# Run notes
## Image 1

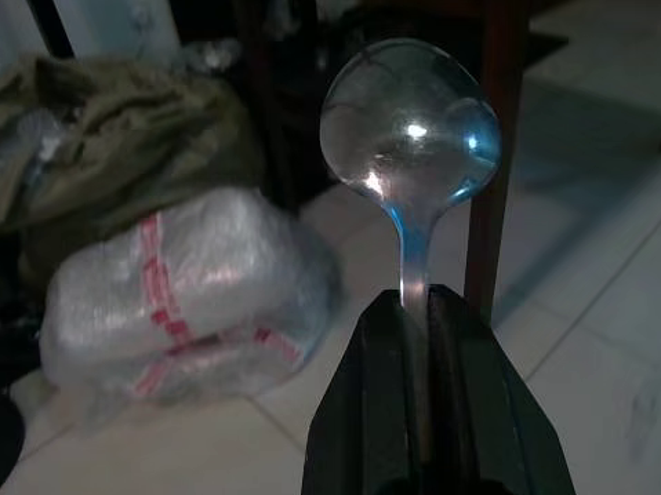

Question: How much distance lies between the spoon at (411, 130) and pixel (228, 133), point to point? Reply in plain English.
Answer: Around 101 cm.

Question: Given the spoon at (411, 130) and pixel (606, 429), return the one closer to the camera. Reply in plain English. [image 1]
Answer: The closer one is the spoon at (411, 130).

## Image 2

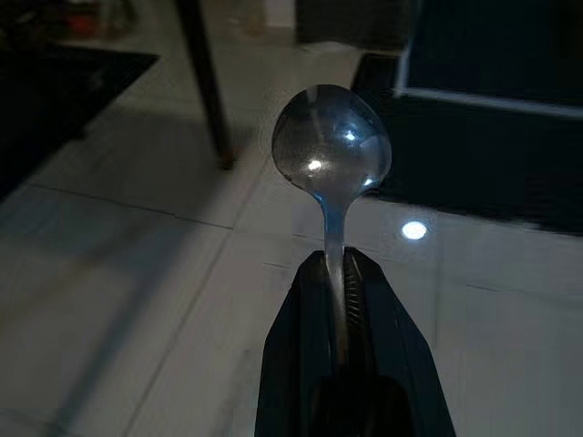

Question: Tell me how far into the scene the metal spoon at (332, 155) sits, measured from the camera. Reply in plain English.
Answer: Around 12 cm.

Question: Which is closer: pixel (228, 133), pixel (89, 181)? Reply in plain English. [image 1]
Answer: Looks like pixel (89, 181).

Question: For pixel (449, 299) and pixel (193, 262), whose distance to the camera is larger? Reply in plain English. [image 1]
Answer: Pixel (193, 262) sits farther back.

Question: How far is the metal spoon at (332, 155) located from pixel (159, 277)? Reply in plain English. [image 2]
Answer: It's about 85 cm.

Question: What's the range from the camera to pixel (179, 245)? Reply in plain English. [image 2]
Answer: Somewhere near 95 cm.

